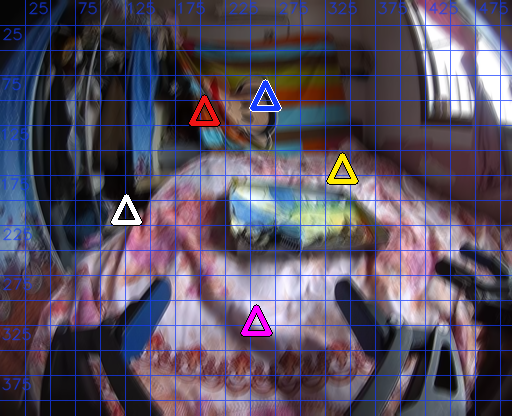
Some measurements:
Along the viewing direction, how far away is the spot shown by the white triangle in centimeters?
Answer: 109.6 centimeters
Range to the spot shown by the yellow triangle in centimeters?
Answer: 134.8 centimeters
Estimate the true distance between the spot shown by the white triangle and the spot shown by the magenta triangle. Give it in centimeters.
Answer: 123.4 centimeters
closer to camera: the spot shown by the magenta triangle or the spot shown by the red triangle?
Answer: The spot shown by the magenta triangle
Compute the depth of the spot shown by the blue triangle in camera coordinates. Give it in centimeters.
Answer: 146.3 centimeters
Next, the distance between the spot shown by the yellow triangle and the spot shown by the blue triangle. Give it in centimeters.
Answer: 91.1 centimeters
